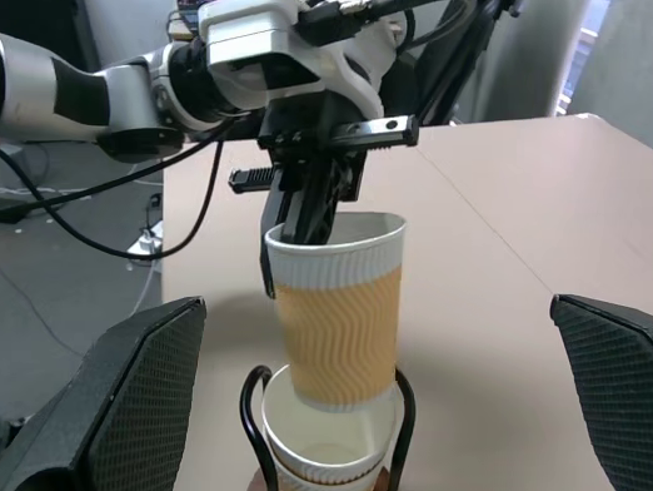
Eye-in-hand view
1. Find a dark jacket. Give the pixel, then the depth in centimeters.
dark jacket not visible
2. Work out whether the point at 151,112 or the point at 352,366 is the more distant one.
the point at 151,112
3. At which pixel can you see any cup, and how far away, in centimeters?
324,480, 23.6 cm
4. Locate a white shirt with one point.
no white shirt in view
